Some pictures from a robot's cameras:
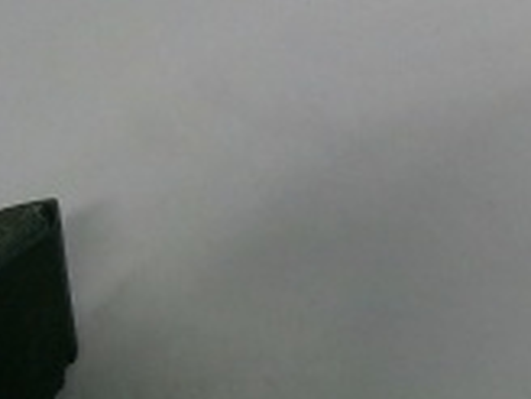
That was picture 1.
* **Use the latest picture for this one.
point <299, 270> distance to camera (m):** 0.106
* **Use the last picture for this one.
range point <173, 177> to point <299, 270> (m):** 0.026
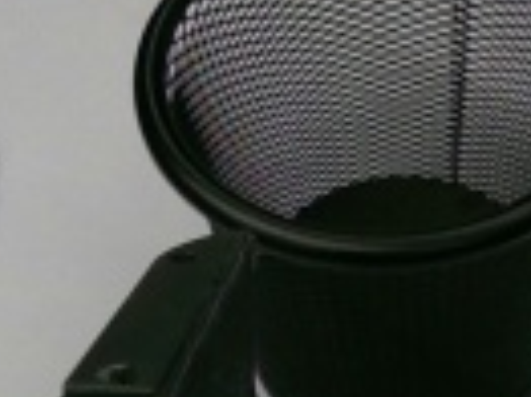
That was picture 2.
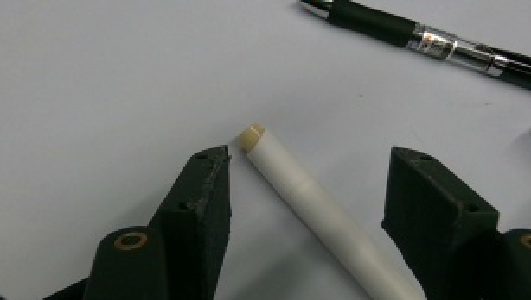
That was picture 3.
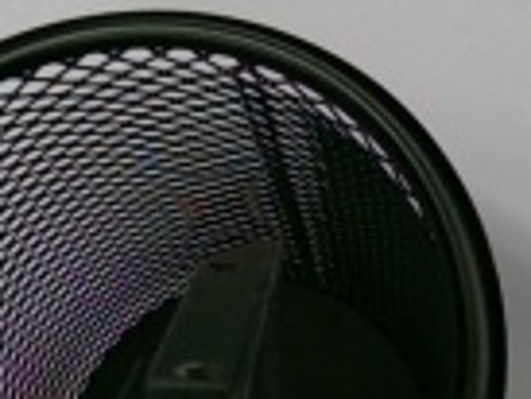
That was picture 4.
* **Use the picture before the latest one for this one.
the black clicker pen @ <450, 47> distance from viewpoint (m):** 0.164
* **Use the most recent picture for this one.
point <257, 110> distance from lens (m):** 0.124
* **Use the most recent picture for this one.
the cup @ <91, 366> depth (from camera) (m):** 0.187
